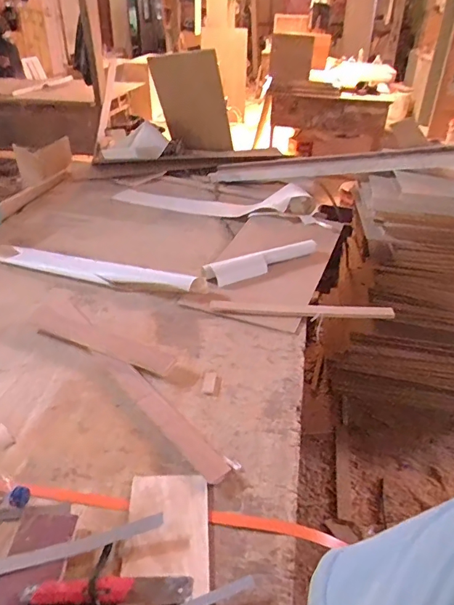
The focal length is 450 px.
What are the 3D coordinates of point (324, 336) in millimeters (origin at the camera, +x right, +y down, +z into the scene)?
(448, 159, 2057)

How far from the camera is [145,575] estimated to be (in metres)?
0.671

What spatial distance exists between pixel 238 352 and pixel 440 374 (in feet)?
4.373

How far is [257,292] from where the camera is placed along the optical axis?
1326 mm

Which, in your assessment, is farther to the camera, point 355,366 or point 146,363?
point 355,366

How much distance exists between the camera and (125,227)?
171.8 centimetres

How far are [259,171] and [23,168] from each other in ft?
4.590

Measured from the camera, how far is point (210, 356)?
1.099m

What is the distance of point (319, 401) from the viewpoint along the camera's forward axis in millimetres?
2092

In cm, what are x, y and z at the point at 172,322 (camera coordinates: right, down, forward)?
(-14.7, 5.4, 119.5)

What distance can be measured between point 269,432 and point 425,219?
3.794 feet

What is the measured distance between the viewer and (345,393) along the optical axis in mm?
2082

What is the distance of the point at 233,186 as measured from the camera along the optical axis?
232.0 centimetres

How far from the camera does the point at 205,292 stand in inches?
51.01

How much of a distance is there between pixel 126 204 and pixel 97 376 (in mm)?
1197

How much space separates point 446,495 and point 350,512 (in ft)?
1.443

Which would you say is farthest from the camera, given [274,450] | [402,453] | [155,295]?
[402,453]

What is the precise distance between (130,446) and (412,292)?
4.784 ft

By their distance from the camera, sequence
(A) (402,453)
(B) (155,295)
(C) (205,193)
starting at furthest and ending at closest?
1. (C) (205,193)
2. (A) (402,453)
3. (B) (155,295)

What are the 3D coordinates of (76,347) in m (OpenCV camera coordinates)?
(-0.371, 0.111, 1.101)

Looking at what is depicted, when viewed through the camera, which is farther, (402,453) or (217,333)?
(402,453)

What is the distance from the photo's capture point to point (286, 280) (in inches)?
55.67

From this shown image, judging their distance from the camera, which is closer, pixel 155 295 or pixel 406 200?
pixel 155 295
